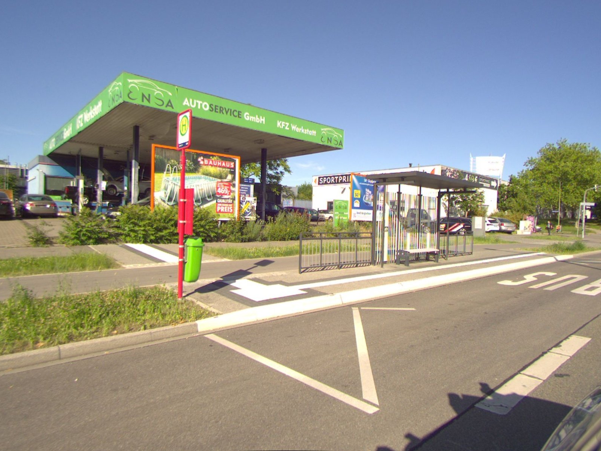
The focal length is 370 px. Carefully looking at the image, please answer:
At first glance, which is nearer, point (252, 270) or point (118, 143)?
point (252, 270)

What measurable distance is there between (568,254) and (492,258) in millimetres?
6562

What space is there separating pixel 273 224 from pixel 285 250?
16.8 ft

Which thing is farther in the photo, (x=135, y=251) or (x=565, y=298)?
(x=135, y=251)

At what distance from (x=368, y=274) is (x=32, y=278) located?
7181 mm

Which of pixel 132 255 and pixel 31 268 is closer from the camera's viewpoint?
pixel 31 268

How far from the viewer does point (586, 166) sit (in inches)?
2571

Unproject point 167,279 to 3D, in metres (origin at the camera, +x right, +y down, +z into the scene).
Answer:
(-2.72, 1.07, 7.54)

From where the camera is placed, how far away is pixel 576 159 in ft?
222

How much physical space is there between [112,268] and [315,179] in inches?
1710

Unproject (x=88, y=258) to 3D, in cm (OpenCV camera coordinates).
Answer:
(-508, 77, 878)

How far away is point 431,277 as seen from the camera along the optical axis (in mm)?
9436

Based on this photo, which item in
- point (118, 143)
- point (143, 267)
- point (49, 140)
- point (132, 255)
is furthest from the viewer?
point (49, 140)

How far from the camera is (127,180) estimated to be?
21.5m

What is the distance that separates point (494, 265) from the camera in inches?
473

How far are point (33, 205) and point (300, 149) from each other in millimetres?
16097

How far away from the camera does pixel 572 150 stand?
72676mm

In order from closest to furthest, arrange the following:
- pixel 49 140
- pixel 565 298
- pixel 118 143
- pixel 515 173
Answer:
pixel 565 298, pixel 118 143, pixel 49 140, pixel 515 173

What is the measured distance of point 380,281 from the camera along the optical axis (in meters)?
8.38

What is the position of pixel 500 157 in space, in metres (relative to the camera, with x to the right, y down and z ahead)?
(41.93, -13.69, 79.68)

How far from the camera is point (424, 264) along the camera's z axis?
1146 centimetres

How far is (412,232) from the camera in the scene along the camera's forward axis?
41.0ft

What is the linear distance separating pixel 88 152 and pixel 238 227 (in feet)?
62.0
